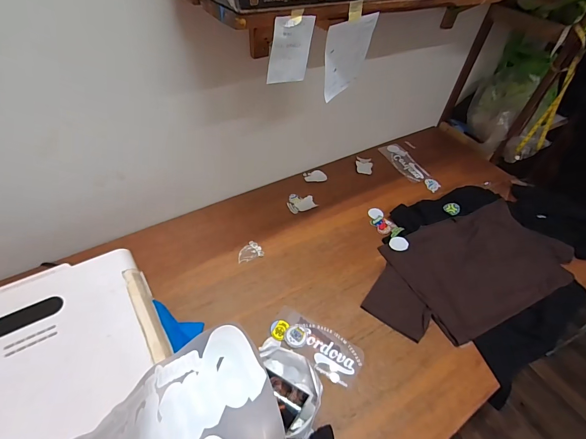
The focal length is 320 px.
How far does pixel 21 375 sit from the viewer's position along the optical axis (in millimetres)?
555

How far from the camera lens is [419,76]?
141.3cm

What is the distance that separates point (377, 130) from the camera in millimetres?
1435

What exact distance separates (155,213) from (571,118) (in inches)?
86.43

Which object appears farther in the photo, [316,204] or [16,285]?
[316,204]

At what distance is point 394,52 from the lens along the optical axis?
1328 mm

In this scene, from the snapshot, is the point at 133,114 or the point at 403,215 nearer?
the point at 133,114

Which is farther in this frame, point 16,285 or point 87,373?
point 16,285

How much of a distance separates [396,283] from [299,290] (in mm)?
298

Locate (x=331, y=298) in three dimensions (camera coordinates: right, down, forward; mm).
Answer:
(109, 223, 897)

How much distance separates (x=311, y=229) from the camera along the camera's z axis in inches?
41.64

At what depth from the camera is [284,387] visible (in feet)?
2.216

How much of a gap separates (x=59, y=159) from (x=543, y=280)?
141.7 cm

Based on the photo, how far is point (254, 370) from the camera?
0.796 feet

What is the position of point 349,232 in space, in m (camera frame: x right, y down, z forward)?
(0.190, 0.044, 1.070)

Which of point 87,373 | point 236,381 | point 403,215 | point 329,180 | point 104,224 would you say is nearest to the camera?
point 236,381

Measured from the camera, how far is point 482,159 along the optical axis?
1.392m

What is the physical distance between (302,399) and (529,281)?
0.783 metres

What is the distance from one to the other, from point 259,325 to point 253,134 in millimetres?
608

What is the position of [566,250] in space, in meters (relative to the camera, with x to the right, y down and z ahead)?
(0.898, 0.103, 1.041)

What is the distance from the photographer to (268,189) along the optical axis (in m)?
1.180

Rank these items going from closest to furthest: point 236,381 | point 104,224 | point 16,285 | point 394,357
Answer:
point 236,381, point 16,285, point 394,357, point 104,224

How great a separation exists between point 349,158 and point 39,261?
1.133 meters
